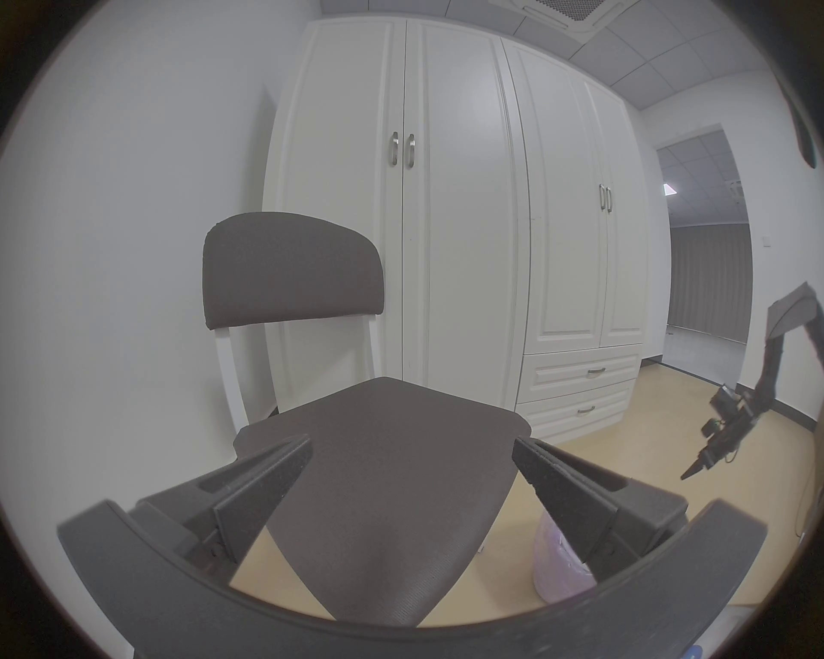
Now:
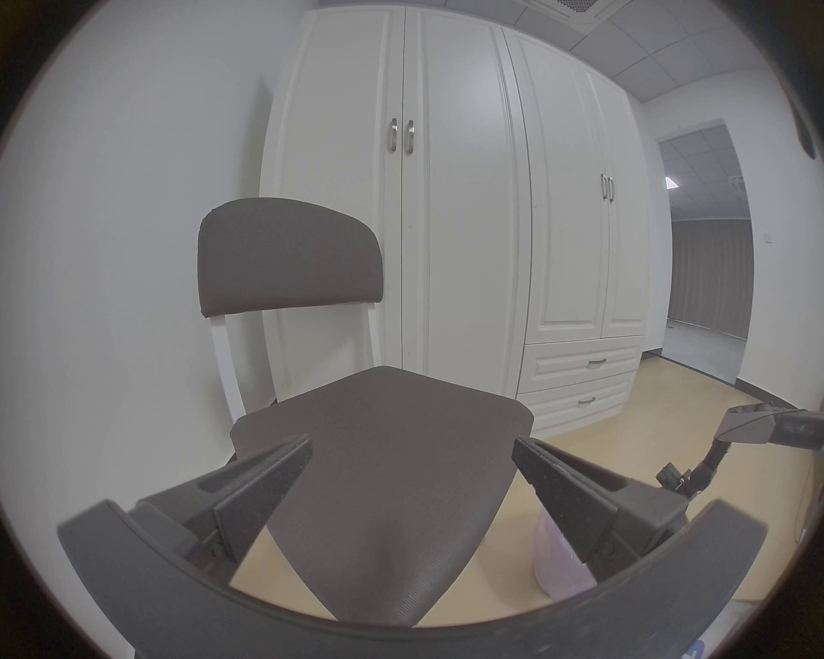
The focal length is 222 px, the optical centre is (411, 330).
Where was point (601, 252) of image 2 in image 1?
[599, 263]
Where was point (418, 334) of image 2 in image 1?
[418, 345]
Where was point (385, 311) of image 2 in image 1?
[386, 323]
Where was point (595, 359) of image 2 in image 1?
[594, 368]
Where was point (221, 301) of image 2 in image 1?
[226, 314]
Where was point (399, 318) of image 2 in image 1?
[399, 330]
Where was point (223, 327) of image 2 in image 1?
[227, 339]
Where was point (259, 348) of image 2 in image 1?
[260, 356]
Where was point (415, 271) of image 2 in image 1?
[415, 284]
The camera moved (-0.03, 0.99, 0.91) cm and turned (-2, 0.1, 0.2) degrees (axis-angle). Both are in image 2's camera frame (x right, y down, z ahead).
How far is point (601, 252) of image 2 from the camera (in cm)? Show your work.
Same point in image 1: (599, 263)
Lens distortion: too large to triangulate
Depth ≈ 64.9 cm
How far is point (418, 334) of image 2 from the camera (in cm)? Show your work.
Same point in image 1: (418, 345)
Lens distortion: small
Corrected for the turn = (418, 345) rotated by (2, -0.1, -0.2) degrees = (418, 337)
Parallax in y = 337 - 334 = 3 px, too small to triangulate
Depth ≈ 62.9 cm
